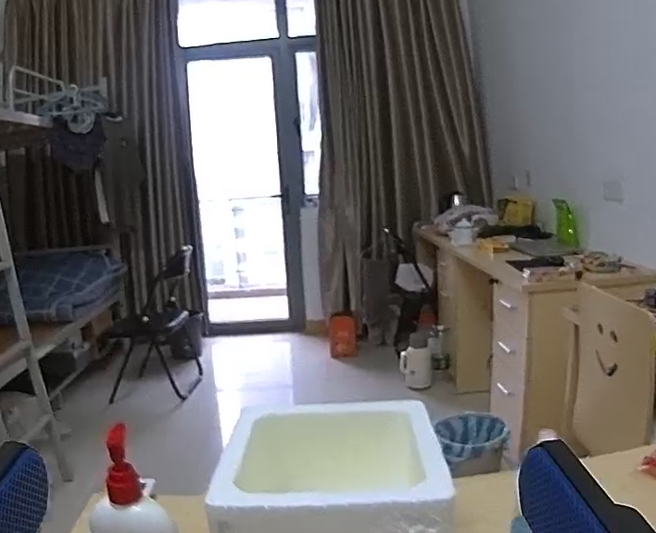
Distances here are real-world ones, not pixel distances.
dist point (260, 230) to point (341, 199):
0.62 m
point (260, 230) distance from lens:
3.87 m
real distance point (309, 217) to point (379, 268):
0.70 m
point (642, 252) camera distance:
1.88 m
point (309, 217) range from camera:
3.83 m
